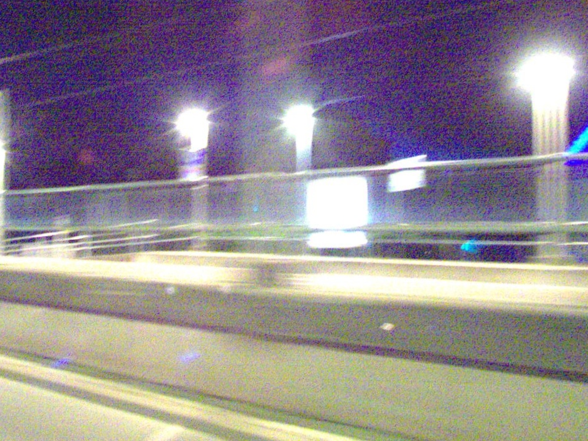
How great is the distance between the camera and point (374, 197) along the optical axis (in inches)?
187

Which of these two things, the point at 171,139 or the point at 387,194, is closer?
the point at 387,194

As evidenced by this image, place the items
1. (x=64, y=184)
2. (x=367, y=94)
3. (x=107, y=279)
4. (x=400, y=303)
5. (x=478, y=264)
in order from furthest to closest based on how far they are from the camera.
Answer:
(x=367, y=94) → (x=478, y=264) → (x=64, y=184) → (x=107, y=279) → (x=400, y=303)

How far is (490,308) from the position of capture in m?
4.07

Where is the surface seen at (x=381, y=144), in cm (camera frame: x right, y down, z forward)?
(594, -521, 4567)

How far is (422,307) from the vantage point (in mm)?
4211

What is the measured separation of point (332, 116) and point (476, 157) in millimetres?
42355

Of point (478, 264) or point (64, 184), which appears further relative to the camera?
point (478, 264)

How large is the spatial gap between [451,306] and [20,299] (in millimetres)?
4825

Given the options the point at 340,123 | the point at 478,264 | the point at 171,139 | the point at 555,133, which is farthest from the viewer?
the point at 171,139

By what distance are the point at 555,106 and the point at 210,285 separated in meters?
12.1

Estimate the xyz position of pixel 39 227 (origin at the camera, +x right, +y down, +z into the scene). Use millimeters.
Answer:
(-2887, 72, 6759)

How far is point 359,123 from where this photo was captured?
50046 mm

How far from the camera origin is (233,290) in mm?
5051

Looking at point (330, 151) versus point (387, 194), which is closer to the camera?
point (387, 194)

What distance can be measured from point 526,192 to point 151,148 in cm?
2917

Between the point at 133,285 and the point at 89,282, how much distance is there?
0.65 metres

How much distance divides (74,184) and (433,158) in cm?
382

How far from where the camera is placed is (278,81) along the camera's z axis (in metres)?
5.14

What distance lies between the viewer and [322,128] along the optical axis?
42.2 meters

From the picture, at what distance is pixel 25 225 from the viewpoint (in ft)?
22.6

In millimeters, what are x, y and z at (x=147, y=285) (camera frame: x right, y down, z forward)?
(-1336, 581, 5564)

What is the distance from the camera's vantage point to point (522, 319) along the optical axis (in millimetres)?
3974
